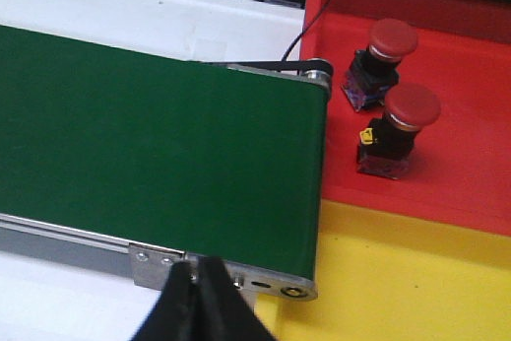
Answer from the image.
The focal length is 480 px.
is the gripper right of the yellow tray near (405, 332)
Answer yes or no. no
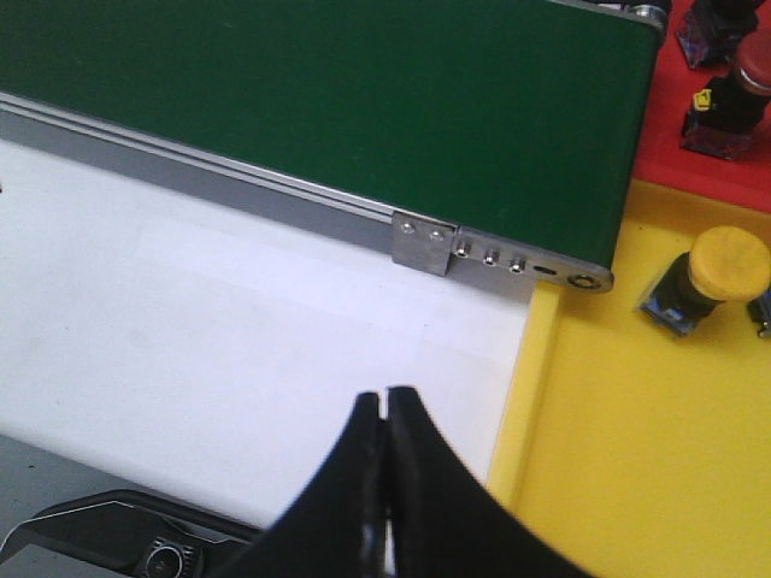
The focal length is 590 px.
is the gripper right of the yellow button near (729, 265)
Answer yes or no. no
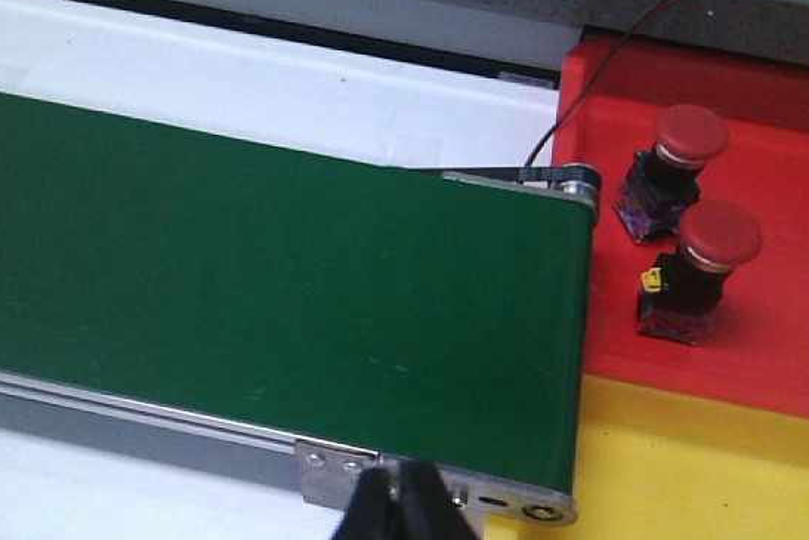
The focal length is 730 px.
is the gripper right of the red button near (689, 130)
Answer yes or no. no
